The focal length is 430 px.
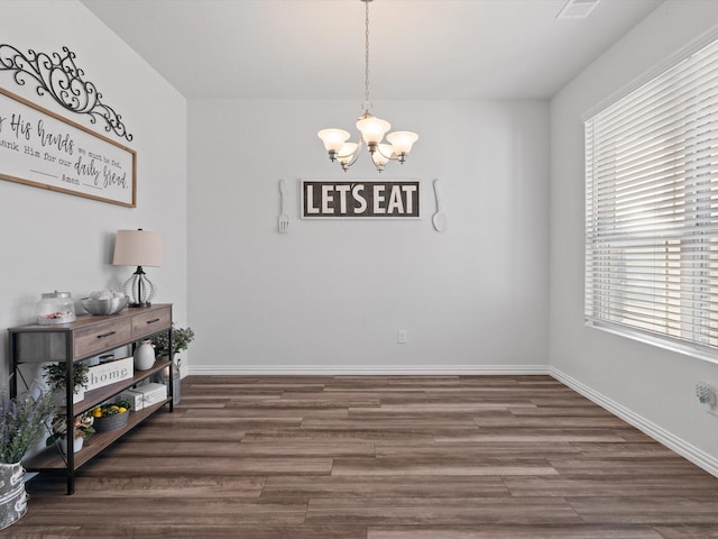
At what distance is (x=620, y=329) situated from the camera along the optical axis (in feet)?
10.1

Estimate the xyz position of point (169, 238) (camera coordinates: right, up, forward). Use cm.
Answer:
(-167, 27, 377)

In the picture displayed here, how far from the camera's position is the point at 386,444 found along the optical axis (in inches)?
101

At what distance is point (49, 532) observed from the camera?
1.75 metres

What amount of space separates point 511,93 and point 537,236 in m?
1.35

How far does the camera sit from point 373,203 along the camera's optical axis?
13.4 ft

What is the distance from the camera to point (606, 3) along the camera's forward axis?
2.57m

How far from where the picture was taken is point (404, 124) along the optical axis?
4090mm

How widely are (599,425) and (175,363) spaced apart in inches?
124

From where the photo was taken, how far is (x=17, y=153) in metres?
2.10

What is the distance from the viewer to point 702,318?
2.31m

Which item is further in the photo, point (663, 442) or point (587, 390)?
point (587, 390)

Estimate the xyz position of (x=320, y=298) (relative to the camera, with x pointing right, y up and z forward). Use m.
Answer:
(-0.37, -0.28, 4.11)

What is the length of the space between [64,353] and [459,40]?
3.06 meters

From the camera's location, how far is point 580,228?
11.7 feet

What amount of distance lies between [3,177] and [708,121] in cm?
357

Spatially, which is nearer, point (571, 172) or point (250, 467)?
point (250, 467)

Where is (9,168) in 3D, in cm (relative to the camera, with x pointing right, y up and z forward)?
(-169, 49, 206)

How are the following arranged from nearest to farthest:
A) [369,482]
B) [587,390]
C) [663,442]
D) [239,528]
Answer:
[239,528] → [369,482] → [663,442] → [587,390]

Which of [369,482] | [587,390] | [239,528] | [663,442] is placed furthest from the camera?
[587,390]

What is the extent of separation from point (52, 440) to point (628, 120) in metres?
3.92

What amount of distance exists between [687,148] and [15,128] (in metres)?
3.57

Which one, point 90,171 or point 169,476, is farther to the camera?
point 90,171
